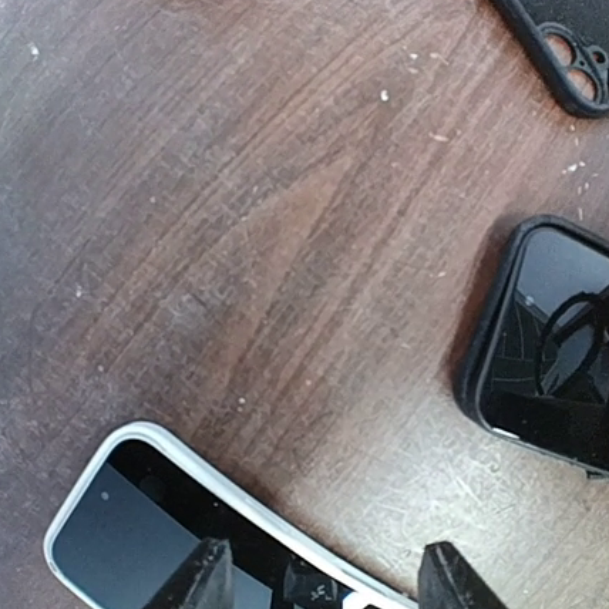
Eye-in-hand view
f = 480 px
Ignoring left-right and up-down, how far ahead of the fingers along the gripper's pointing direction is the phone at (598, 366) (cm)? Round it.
6
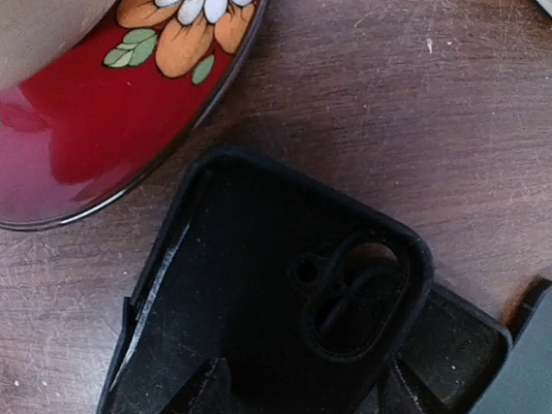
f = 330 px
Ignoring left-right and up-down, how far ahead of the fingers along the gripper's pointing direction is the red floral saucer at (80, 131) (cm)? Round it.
3
